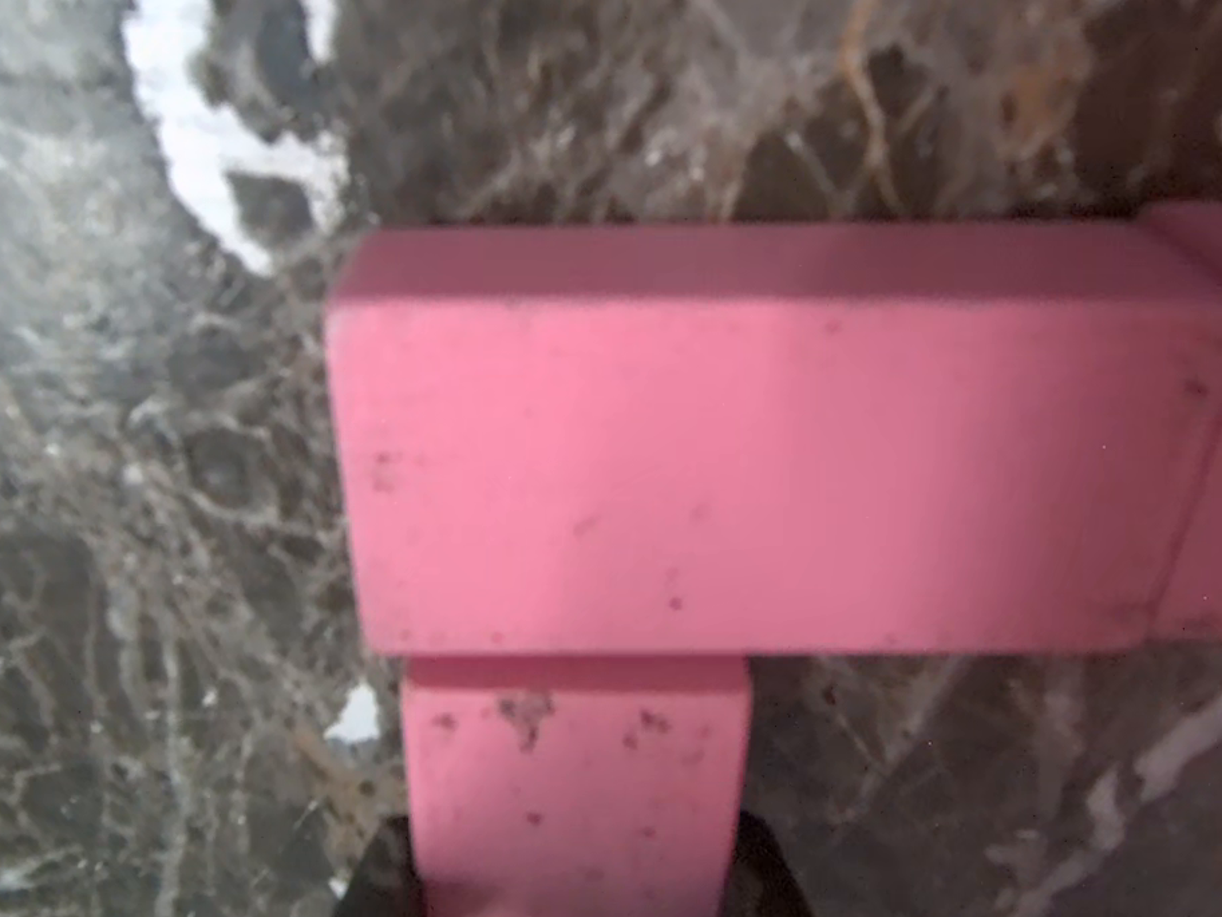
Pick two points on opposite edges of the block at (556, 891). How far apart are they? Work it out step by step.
Actual size ≈ 2.6 cm
Edges: (428, 891), (720, 891)
Size in pixels = 720 − 428 = 292 px
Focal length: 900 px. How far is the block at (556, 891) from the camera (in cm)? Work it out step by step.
Distance from the camera = focal length × actual size ÷ size in pixels = 900 × 2.6 ÷ 292 = 8.0 cm
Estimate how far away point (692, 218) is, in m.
0.07
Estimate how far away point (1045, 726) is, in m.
0.09
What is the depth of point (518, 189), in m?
0.07
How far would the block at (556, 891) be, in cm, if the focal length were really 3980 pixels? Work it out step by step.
Distance from the camera = focal length × actual size ÷ size in pixels = 3980 × 2.6 ÷ 292 = 35.4 cm
